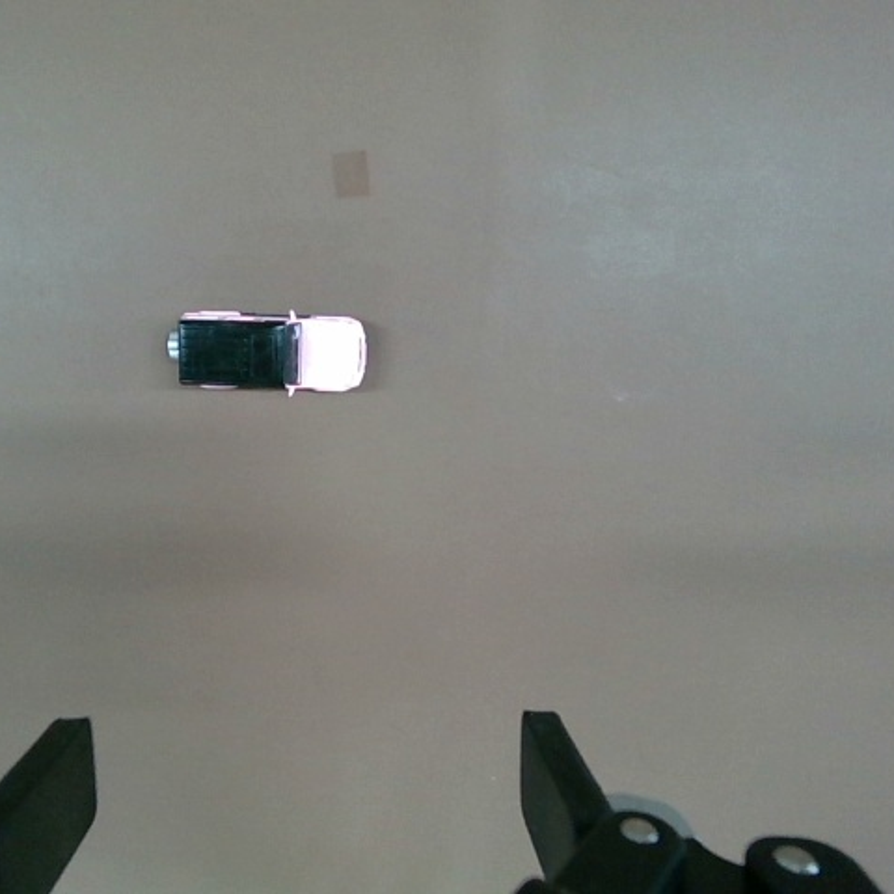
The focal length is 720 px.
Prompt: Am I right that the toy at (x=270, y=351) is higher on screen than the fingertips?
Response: yes

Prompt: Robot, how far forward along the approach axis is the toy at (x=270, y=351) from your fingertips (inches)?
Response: 12.8

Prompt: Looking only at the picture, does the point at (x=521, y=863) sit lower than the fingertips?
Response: yes

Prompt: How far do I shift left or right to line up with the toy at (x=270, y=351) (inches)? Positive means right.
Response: -1.9

